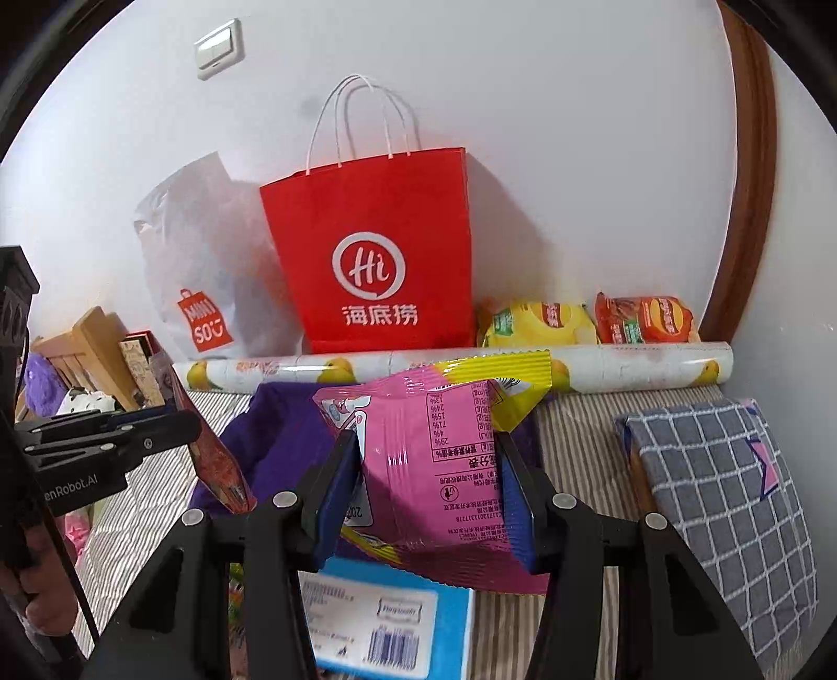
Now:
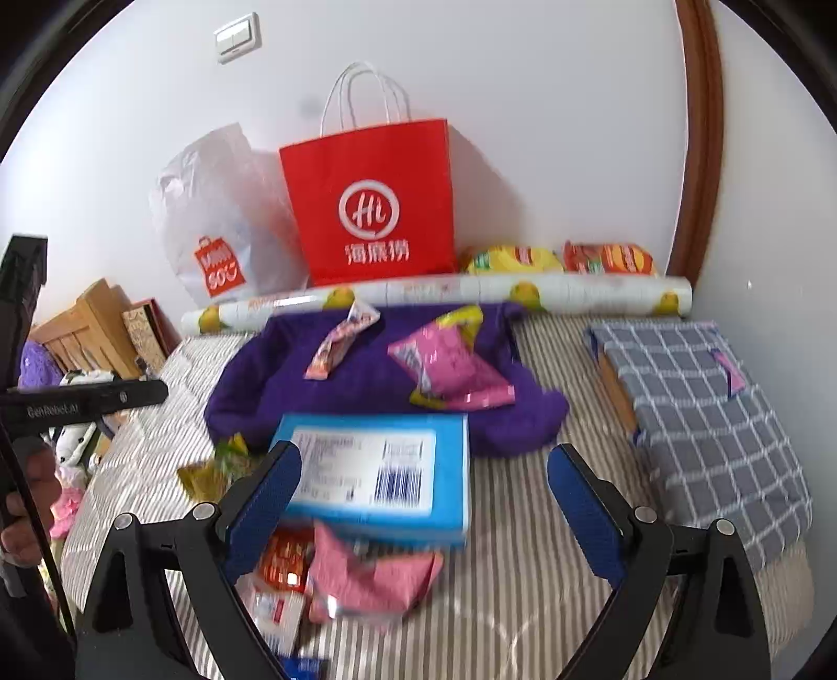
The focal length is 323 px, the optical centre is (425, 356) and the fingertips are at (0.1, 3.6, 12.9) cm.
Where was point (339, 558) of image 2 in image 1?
out of view
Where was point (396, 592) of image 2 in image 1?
out of view
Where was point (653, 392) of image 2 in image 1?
[686, 508]
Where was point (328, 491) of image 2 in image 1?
[319, 642]
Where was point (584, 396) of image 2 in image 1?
[610, 508]
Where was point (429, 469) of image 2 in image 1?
[428, 632]
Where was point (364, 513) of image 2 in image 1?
[357, 670]
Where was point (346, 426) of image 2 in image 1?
[337, 571]
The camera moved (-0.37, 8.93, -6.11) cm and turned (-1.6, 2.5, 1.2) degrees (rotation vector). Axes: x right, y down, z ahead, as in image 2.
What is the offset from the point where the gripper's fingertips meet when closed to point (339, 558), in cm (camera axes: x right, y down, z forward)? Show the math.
Match in image 1: out of view, so can't triangulate
Depth ≈ 16.6 cm
Right of the camera ≈ -5.3 cm
Down from the camera ≈ 12.5 cm
Offset = (right, down, depth) − fingertips = (-5.3, 12.5, 16.6) − (0.1, 3.6, 12.9) = (-5.4, 8.9, 3.7) cm
Between the fingers? no
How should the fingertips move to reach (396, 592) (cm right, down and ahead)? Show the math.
Match in image 1: out of view, so can't triangulate
Depth ≈ 15.9 cm
Right of the camera ≈ -1.8 cm
Down from the camera ≈ 14.6 cm
Offset = (right, down, depth) − fingertips = (-1.8, 14.6, 15.9) − (0.1, 3.6, 12.9) = (-1.9, 11.0, 3.0) cm
Between the fingers? no
